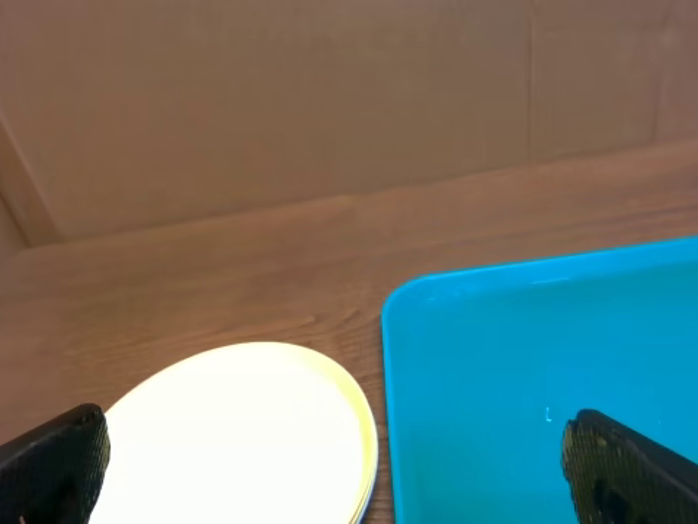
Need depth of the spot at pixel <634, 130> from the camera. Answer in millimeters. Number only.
574
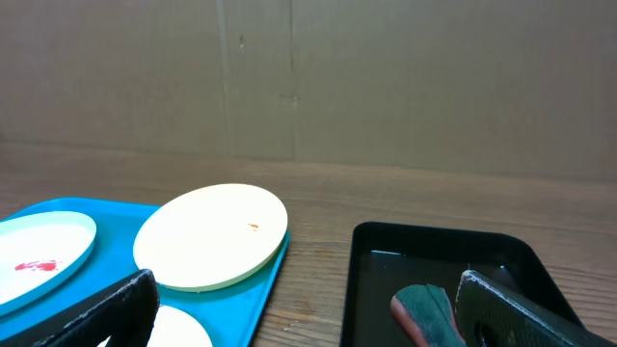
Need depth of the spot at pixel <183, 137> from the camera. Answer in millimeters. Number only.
699
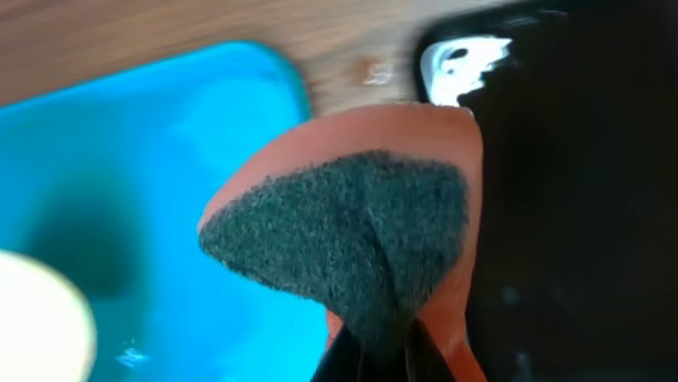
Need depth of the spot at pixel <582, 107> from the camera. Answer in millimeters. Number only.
293
